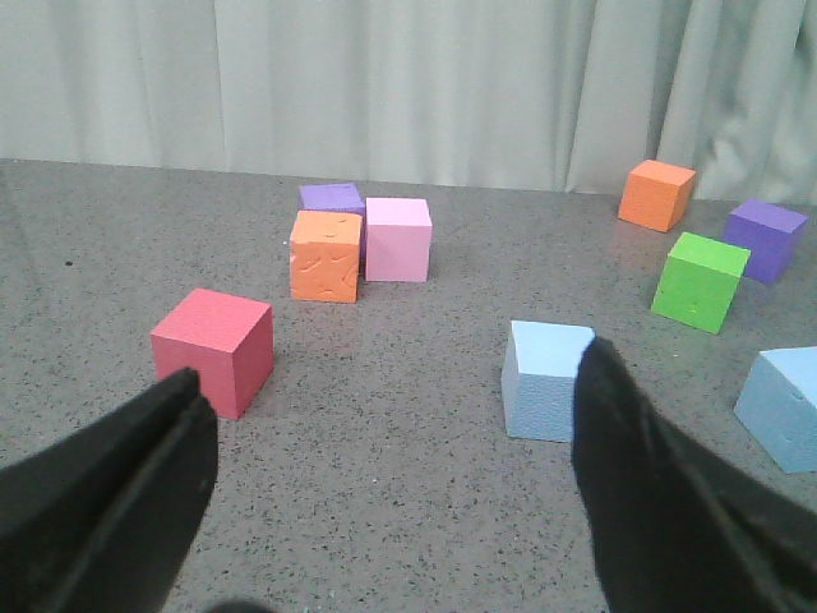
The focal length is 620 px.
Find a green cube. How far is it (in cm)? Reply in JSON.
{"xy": [702, 273], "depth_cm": 54.8}
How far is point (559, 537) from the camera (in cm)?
37.4
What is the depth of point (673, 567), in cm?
8.1
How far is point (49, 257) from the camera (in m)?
0.609
